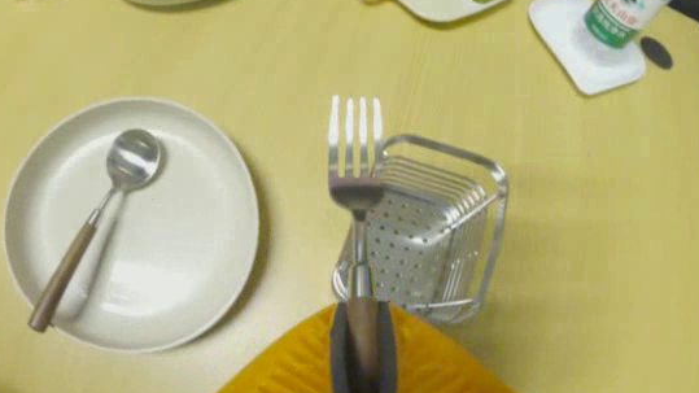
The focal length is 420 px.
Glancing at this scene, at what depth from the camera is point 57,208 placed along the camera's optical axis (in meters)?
0.291

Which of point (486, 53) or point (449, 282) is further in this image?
point (486, 53)

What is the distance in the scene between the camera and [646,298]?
0.303 meters

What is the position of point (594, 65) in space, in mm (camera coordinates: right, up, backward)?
(266, 155, -384)

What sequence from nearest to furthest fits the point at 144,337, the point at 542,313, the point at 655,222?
the point at 144,337 → the point at 542,313 → the point at 655,222

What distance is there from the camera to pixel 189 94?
1.148 ft

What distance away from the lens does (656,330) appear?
0.959ft

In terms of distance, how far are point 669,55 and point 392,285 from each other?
48.8cm

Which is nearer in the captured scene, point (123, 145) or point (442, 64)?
point (123, 145)

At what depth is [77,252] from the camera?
255mm

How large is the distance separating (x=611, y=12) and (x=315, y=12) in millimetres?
304

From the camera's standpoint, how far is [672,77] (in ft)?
1.304

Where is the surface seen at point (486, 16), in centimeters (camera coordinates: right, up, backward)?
(15.2, 22.4, -41.1)

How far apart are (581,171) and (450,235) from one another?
0.489ft

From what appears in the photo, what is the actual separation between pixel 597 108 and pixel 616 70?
70 mm

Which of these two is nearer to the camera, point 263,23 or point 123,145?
point 123,145

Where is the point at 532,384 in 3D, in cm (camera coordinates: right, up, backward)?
(13.6, -17.1, -27.6)

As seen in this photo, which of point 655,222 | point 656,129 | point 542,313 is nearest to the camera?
point 542,313

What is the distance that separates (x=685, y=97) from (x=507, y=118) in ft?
0.895

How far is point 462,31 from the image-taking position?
1.308ft

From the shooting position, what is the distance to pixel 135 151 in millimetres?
306

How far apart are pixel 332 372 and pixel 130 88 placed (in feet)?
1.163

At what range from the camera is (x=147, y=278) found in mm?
286
